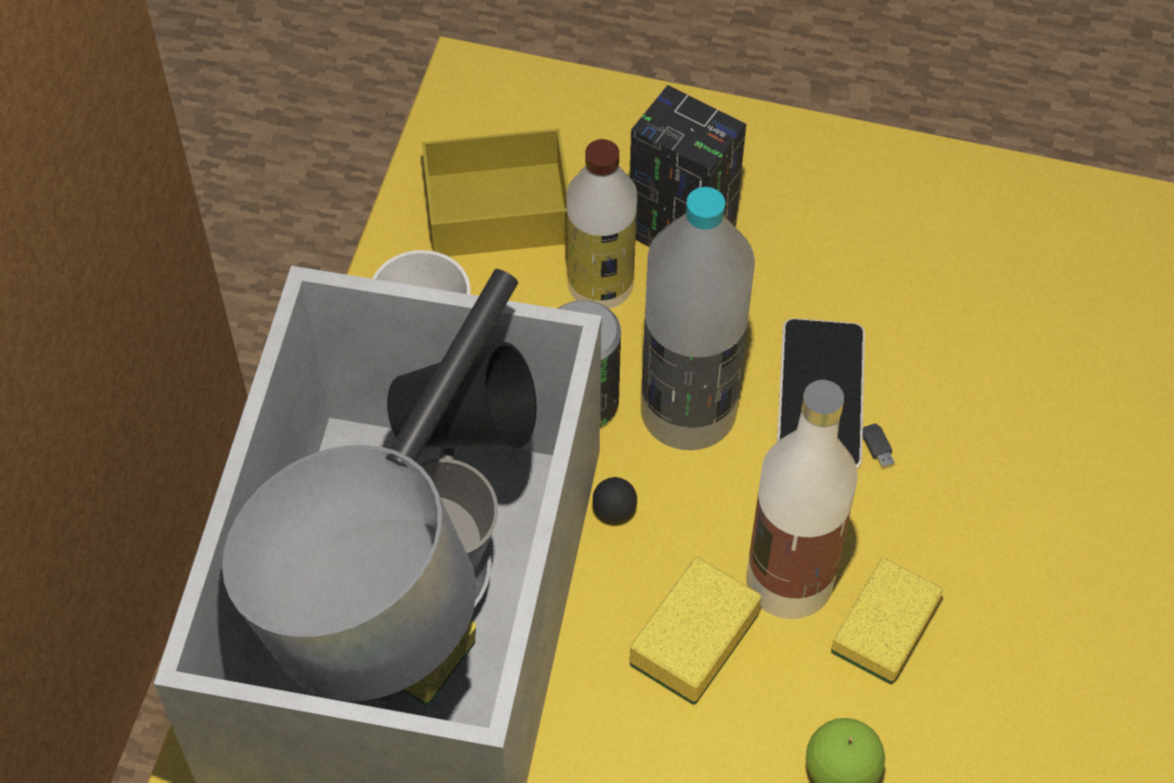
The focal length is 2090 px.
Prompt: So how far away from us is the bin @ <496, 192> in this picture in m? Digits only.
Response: 2.03

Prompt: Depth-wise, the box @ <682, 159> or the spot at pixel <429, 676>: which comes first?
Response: spot at pixel <429, 676>

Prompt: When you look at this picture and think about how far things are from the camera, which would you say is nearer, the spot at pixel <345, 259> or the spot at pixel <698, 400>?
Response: spot at pixel <698, 400>

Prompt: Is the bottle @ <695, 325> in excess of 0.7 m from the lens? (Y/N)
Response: Y

